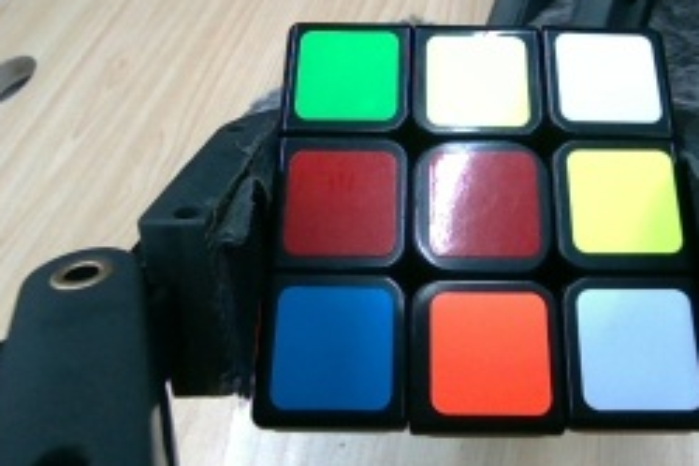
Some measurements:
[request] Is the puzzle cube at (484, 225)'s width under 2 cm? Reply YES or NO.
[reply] NO
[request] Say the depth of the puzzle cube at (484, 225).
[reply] I'd estimate 8.4 cm.
